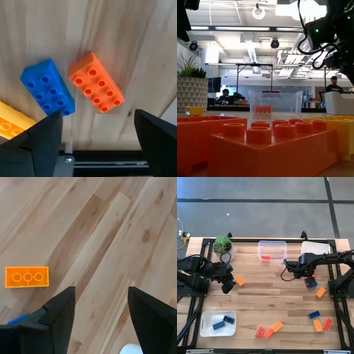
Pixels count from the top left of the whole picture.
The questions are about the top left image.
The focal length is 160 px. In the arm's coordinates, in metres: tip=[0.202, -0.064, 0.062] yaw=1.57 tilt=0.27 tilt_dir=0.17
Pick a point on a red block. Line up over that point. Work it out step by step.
Red block: pixel (96, 82)
Spot straight below the gripper: (93, 74)
Error right in the image ≈ 0.004 m
Error up in the image ≈ -0.010 m
Image right, in the arm's axes = (cos(yaw), sin(yaw)) = (cos(1.57), sin(1.57)) = (0.001, 1.000)
Image up, in the arm's axes = (-sin(yaw), cos(yaw)) = (-1.000, 0.001)
Move = error right × image right + error up × image up = 0.004 × (0.001, 1.000) + (-0.010) × (-1.000, 0.001) = (0.010, 0.004) m
Goal = tip + move = (0.202, -0.064) + (0.010, 0.004) = (0.212, -0.060) m
Distance to move = √(0.010² + 0.004²) = 0.011 m
Already lined up (within 0.02 m)? 0.011 < 0.02, so yes
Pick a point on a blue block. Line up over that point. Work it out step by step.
Blue block: pixel (47, 88)
Spot straight below the gripper: (93, 74)
Error right in the image ≈ -0.045 m
Error up in the image ≈ -0.016 m
Image right, in the arm's axes = (cos(yaw), sin(yaw)) = (cos(1.57), sin(1.57)) = (0.001, 1.000)
Image up, in the arm's axes = (-sin(yaw), cos(yaw)) = (-1.000, 0.001)
Move = error right × image right + error up × image up = -0.045 × (0.001, 1.000) + (-0.016) × (-1.000, 0.001) = (0.016, -0.045) m
Goal = tip + move = (0.202, -0.064) + (0.016, -0.045) = (0.218, -0.109) m
Distance to move = √(0.016² + (-0.045)²) = 0.048 m
Already lined up (within 0.02 m)? 0.048 ≥ 0.02, so no
